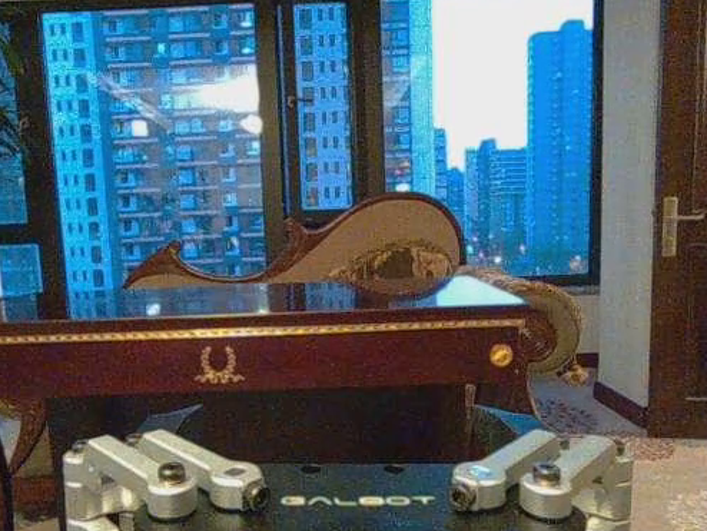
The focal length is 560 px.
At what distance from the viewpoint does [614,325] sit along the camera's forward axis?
2.576m

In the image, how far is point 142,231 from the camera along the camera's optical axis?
2994 millimetres

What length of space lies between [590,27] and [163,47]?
7.500 feet

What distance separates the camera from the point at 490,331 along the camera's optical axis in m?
1.039

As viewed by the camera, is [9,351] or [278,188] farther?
[278,188]

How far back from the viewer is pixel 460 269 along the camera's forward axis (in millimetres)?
2250

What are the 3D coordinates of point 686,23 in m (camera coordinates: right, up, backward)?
(1.200, 0.874, -2.138)

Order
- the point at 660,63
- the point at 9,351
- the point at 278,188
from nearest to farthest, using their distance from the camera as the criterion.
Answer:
the point at 9,351 < the point at 660,63 < the point at 278,188

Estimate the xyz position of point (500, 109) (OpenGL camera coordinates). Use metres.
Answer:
(0.796, 0.851, -3.143)

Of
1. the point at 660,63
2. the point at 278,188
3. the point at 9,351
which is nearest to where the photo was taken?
the point at 9,351

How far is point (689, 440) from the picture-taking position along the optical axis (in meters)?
2.287

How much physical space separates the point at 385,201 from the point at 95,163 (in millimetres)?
1624

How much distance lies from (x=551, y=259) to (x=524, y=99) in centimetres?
90.6

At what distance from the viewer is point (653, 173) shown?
7.374 ft

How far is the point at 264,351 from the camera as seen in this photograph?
1014mm

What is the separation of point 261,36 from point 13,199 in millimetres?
1582

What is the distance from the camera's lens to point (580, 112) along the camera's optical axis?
10.504 ft

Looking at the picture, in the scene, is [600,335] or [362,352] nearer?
[362,352]

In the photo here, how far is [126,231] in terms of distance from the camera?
9.791 feet

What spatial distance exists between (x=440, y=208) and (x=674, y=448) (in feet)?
4.302

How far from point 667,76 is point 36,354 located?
2.275 meters

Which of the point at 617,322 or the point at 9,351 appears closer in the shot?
the point at 9,351

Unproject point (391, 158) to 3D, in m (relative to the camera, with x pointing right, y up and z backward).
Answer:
(0.205, 0.586, -3.105)
